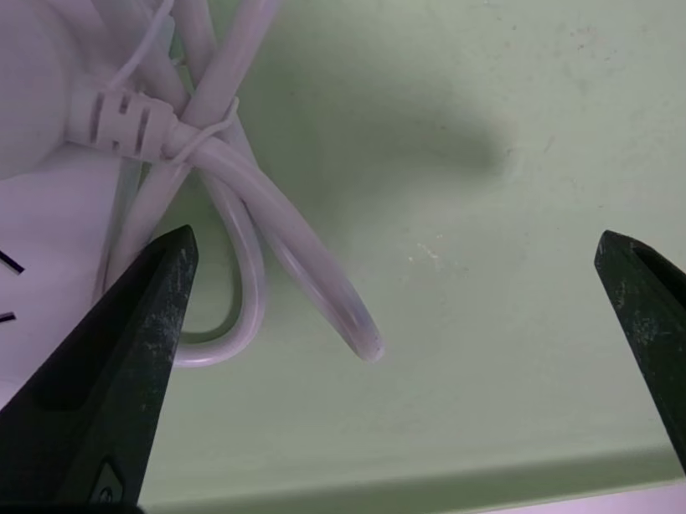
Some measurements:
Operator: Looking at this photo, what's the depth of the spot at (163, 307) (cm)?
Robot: 10.4
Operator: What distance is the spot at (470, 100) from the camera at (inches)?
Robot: 5.7
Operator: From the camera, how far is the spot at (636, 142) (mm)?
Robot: 158
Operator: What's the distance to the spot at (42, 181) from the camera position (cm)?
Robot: 10.2
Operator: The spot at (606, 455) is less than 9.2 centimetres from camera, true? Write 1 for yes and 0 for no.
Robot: 0
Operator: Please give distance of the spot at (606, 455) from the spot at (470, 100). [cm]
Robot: 14.8
